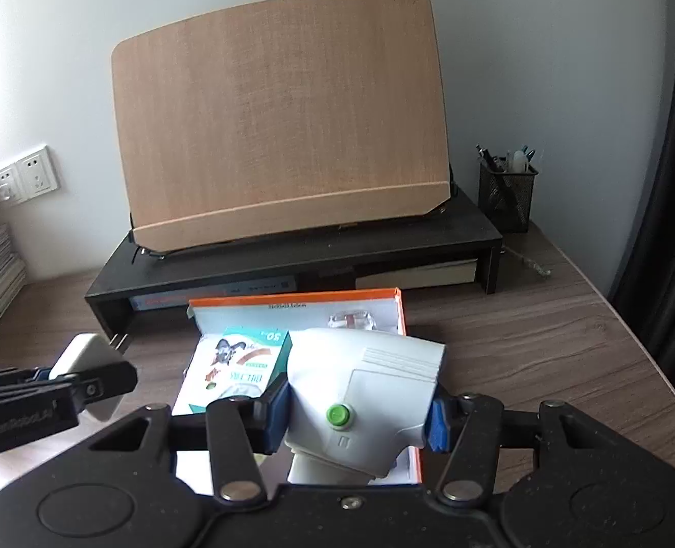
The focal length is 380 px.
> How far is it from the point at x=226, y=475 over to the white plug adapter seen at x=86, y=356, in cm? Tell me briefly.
Straight-line distance, the point at x=226, y=475 to the white plug adapter seen at x=86, y=356: 16.1cm.
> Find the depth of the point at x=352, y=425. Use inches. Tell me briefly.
The point at x=352, y=425 appears at a camera distance of 4.4in.
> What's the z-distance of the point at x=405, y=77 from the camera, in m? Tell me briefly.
The distance from the camera to the point at x=405, y=77 is 0.386m.
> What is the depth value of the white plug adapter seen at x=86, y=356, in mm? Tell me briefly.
The distance from the camera to the white plug adapter seen at x=86, y=356 is 170mm.
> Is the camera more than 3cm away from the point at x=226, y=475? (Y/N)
Y.
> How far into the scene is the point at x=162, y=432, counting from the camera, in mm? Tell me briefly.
From the viewpoint of this photo, the point at x=162, y=432 is 76mm away.
